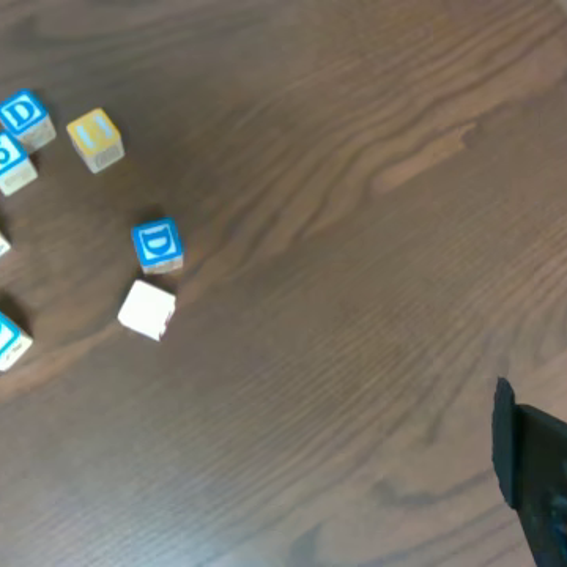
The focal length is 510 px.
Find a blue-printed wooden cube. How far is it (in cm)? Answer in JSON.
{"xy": [156, 235], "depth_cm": 37.1}
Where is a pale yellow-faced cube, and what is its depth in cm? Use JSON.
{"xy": [96, 140], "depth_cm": 39.0}
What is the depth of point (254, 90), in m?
0.450
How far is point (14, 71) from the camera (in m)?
0.432
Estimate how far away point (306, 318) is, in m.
0.396
